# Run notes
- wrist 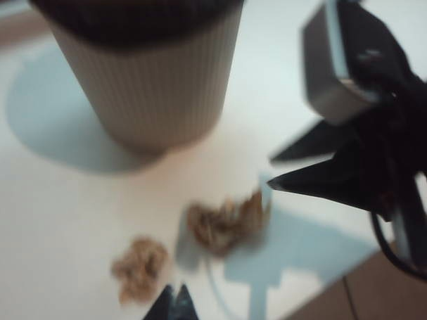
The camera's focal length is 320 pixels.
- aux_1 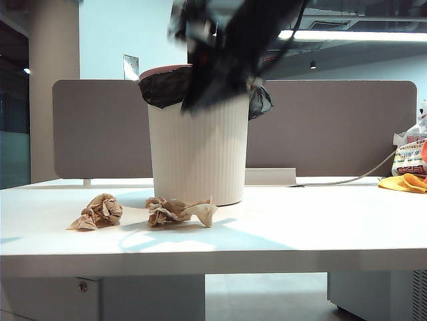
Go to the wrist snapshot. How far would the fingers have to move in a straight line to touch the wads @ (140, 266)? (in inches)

about 10 inches

